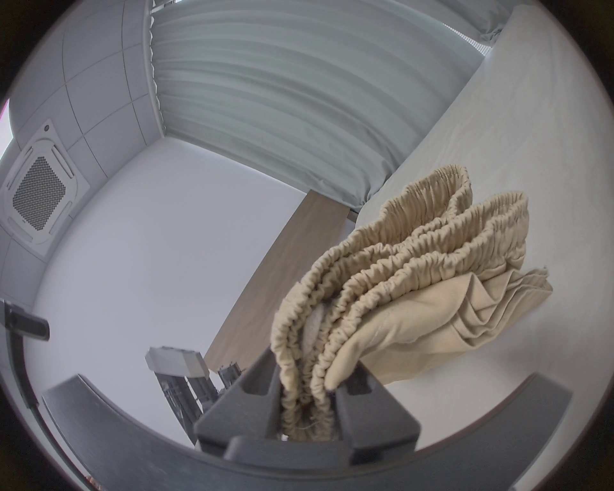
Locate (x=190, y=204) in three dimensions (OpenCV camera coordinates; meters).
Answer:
(-0.956, -0.345, 1.172)

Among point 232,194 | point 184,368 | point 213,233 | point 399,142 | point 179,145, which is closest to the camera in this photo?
point 184,368

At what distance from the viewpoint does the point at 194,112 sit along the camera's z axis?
1115 millimetres

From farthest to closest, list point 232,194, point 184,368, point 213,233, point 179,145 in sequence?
1. point 179,145
2. point 232,194
3. point 213,233
4. point 184,368

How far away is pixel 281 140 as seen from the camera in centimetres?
115.4

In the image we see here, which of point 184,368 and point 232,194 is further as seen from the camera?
point 232,194

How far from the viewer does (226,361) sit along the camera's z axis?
738mm

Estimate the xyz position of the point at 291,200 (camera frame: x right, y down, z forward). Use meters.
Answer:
(-0.130, -0.390, 1.396)

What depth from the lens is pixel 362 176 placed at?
3.766 ft

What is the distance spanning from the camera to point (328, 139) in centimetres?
102.9

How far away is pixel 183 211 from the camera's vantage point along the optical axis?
1.128 m

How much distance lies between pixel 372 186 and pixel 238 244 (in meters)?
1.082

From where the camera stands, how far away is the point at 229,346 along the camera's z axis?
781mm

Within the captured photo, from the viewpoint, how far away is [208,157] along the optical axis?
1.452m

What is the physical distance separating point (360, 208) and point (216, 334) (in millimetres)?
1390

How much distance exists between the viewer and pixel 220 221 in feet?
3.828

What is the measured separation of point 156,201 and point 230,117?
963 millimetres

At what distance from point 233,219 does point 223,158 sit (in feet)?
2.656

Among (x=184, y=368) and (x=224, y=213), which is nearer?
(x=184, y=368)

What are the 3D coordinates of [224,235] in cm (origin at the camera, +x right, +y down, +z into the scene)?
(-59.4, -8.1, 112.2)

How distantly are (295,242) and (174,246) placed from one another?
0.880 m

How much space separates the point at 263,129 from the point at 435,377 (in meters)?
1.577

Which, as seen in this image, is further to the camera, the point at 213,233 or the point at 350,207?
the point at 350,207
